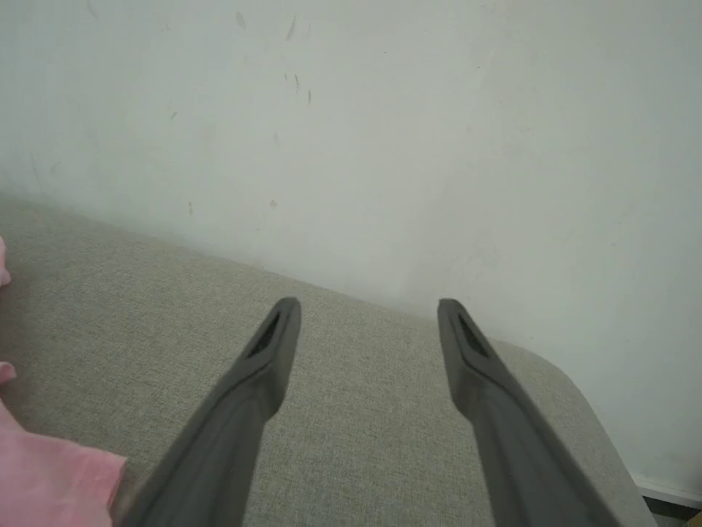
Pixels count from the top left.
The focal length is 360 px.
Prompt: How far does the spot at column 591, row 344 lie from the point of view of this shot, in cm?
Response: 54.7

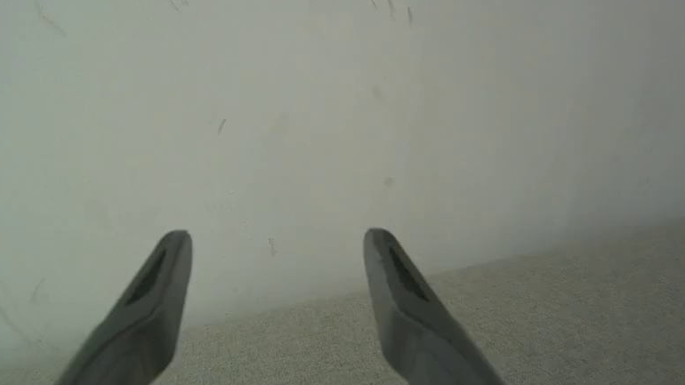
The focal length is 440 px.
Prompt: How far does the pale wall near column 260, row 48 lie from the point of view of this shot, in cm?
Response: 36.7

